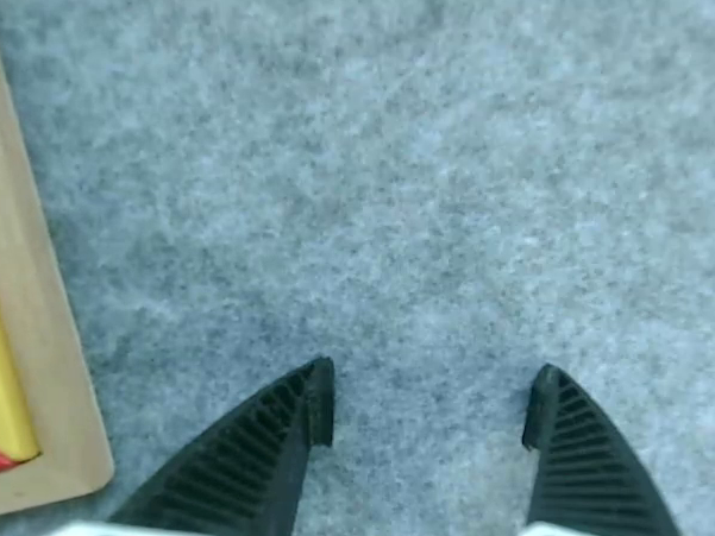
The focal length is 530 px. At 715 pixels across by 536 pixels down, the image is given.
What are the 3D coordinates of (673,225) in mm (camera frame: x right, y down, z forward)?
(67, -9, 114)

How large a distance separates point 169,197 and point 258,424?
0.053 meters

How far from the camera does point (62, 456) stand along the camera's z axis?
0.361 ft

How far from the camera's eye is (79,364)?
11.5 cm

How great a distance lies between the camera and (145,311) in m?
0.118

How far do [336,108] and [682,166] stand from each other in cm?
7.4

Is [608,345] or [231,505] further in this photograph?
[608,345]

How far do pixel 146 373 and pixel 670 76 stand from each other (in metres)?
0.128

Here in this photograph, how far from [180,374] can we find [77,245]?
0.116 ft

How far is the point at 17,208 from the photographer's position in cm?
10.9

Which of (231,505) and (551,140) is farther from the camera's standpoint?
(551,140)

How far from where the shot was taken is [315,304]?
0.117 meters

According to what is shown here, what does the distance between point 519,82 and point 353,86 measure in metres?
0.034

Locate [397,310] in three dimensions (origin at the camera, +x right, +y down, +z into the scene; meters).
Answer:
(0.009, 0.009, 0.117)

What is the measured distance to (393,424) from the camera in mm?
118

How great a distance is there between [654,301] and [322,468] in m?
0.081

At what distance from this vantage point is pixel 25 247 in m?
0.109

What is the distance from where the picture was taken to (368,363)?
0.386 feet

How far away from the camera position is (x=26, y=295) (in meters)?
0.109

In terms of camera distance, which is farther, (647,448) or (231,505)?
(647,448)

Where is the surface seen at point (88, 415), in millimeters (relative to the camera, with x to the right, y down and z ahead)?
(-57, 31, 114)
